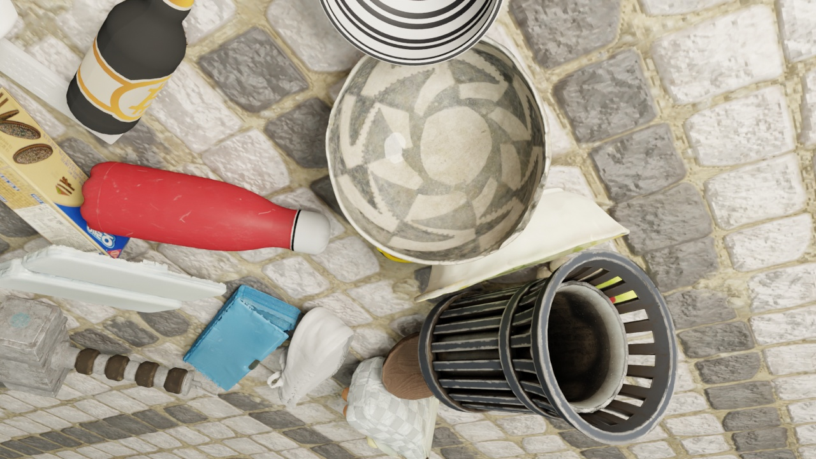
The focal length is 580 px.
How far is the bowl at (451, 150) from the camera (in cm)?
47.1
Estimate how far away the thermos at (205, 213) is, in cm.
59.5
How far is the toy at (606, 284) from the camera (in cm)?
65.0
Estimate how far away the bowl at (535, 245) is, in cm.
54.3
